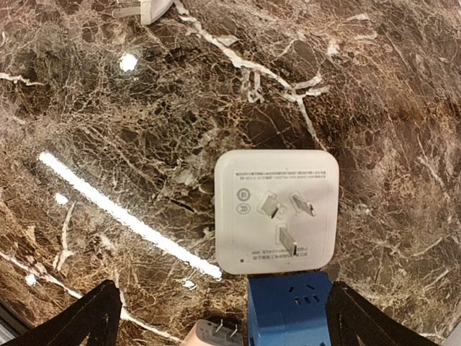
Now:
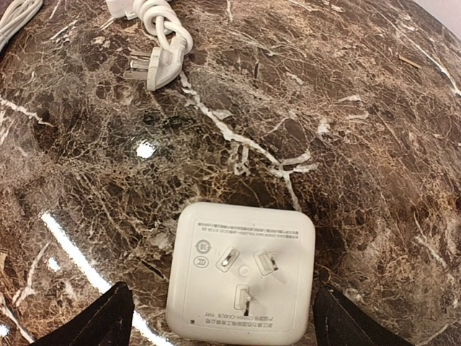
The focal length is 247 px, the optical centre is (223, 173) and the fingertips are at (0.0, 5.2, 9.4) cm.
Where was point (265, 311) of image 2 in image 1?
[301, 243]
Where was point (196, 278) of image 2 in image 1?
[240, 223]
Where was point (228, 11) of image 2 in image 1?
out of view
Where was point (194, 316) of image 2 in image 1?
[243, 255]
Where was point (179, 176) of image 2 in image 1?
[193, 110]
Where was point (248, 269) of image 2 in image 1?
[285, 209]
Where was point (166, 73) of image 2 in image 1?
[161, 4]
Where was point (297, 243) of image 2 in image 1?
[325, 181]
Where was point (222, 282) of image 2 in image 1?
[263, 223]
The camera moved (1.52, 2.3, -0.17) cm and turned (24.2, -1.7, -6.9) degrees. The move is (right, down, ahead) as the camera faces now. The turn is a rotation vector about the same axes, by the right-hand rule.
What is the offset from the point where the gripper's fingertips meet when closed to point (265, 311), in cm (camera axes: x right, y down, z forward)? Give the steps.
Same point in image 1: (301, 243)
Lens distortion: too large to triangulate
Estimated depth ≈ 8.2 cm
Right of the camera ≈ 1.6 cm
Down from the camera ≈ 5.2 cm
From the fingertips = (right, down, depth) − fingertips = (1.6, 5.2, 8.2) − (0.0, 5.2, 9.4) = (1.6, 0.0, -1.2) cm
If I closed now, would that point be between the fingertips? yes
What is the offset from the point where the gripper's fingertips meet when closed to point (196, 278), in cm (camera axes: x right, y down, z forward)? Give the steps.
Same point in image 1: (240, 223)
Lens distortion: small
Without the rotation = (240, 223) rotated by (-24.2, 1.7, 6.9) degrees = (237, 353)
Disparity in y = 353 − 278 = 75 px
Pixels from centre = 353 − 173 = 180 px
Depth = (focal length × move down − pixels from centre × move ahead) / disparity = (247 × 2.3 − 180 × (-0.17)) / 75 = (568.1 − (-30.6)) / 75 = 598.7 / 75 = 8.0 cm
Right of the camera ≈ -0.9 cm
Down from the camera ≈ 3.6 cm
From the fingertips = (right, down, depth) − fingertips = (-0.9, 3.6, 8.0) − (0.0, 5.2, 9.4) = (-0.9, -1.6, -1.4) cm
If I closed now, would that point be between the fingertips? no
